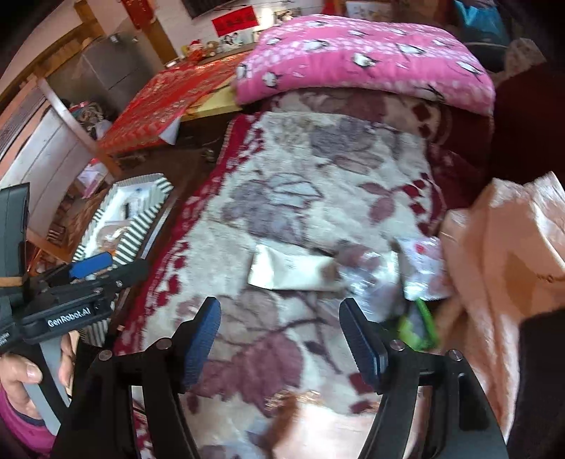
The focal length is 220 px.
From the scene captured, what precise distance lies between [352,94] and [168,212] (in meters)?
0.40

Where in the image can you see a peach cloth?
[501,268]

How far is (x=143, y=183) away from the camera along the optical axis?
1.251ft

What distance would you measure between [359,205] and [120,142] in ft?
3.82

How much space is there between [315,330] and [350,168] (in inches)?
9.07

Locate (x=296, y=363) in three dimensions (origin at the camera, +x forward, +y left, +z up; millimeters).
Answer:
(194, -17, -121)

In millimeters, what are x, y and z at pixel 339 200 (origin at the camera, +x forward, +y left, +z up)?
(275, -79, 57)

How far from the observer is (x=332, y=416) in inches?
5.93

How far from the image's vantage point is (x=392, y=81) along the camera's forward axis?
0.759ft

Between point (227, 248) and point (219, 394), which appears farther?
point (227, 248)

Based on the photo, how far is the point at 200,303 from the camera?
0.25 m

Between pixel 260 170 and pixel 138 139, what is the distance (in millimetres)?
802

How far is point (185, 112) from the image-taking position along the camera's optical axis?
558mm

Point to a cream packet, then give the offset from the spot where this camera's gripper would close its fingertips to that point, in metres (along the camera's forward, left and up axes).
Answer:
[289, 270], offset (0.093, -0.010, 0.008)

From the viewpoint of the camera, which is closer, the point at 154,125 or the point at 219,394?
the point at 219,394

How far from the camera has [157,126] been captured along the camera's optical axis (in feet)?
2.04

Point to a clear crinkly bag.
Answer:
(370, 279)

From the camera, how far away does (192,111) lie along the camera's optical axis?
54.2 cm

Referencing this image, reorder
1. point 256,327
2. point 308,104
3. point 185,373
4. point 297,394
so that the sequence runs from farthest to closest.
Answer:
point 308,104 > point 256,327 > point 297,394 > point 185,373

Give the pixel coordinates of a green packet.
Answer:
[418, 327]

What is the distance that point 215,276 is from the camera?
0.26m
